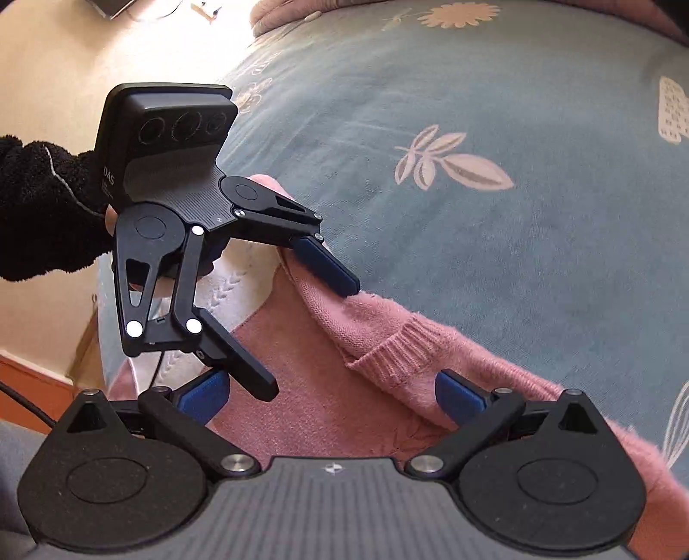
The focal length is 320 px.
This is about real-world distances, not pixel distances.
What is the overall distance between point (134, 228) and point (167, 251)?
2.3cm

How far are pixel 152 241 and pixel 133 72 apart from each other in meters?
1.90

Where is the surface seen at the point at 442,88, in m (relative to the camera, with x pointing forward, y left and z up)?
(0.288, -0.121, 0.231)

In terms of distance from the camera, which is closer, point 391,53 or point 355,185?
point 355,185

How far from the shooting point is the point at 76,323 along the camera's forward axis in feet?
6.18

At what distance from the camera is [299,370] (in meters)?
0.23

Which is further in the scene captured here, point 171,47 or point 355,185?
point 171,47

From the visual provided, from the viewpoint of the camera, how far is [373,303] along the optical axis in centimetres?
20.7

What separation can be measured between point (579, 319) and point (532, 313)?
0.03 m

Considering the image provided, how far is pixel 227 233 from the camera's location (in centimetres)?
18.7

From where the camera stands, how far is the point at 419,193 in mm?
246

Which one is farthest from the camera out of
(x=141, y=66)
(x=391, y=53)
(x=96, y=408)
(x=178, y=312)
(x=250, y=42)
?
(x=141, y=66)

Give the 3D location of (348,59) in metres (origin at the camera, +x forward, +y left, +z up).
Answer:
(0.428, -0.025, 0.392)

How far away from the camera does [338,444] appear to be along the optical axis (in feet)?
0.62

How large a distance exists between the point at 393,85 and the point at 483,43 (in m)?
0.15

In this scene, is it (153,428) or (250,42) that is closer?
(153,428)

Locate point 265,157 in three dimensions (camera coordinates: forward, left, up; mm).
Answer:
(404, 92, 189)

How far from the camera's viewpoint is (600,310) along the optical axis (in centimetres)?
14.1

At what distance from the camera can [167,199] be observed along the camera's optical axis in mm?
161

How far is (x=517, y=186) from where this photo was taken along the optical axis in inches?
7.87

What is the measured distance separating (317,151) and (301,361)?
24.7cm

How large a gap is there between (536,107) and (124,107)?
32.1cm

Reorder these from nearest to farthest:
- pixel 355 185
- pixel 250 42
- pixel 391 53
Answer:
pixel 355 185 → pixel 391 53 → pixel 250 42
